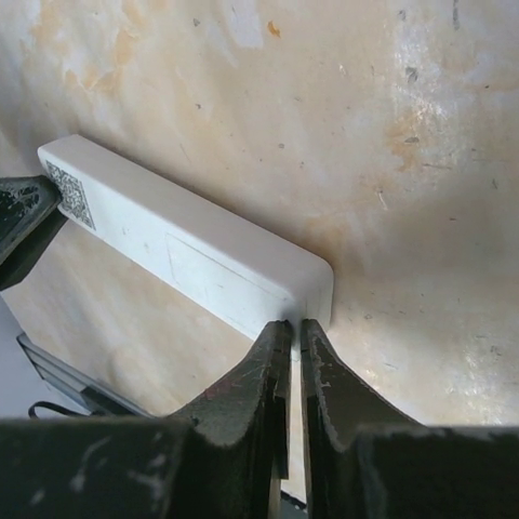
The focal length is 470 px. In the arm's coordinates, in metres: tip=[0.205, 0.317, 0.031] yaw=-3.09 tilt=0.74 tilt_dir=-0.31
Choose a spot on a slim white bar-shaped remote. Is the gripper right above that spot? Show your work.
Slim white bar-shaped remote: pixel (256, 280)
Where the gripper would land: (330, 297)
Error right in the image ≈ -0.012 m
Error up in the image ≈ 0.016 m
Image right, in the arm's axes = (cos(yaw), sin(yaw)) = (cos(-3.09), sin(-3.09)) = (-0.999, -0.052)
Image up, in the arm's axes = (-sin(yaw), cos(yaw)) = (0.052, -0.999)
Move = error right × image right + error up × image up = -0.012 × (-0.999, -0.052) + 0.016 × (0.052, -0.999) = (0.013, -0.015) m
Goal = tip + move = (0.205, 0.317) + (0.013, -0.015) = (0.218, 0.302) m
Length of the move = √(0.013² + (-0.015)²) = 0.01985 m
Lined up (within 0.02 m)? 0.01985 < 0.02, so yes
